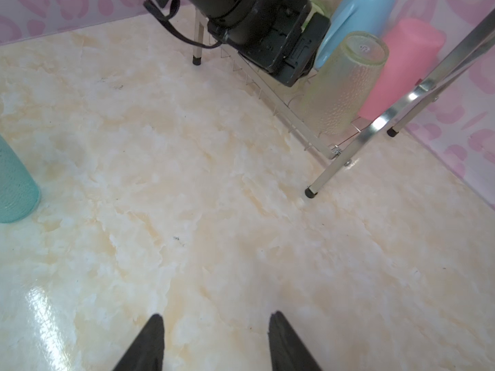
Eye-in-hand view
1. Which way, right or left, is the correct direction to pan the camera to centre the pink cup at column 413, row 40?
right
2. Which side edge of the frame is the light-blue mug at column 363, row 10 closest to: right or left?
right
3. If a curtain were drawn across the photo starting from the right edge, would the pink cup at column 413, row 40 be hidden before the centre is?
yes
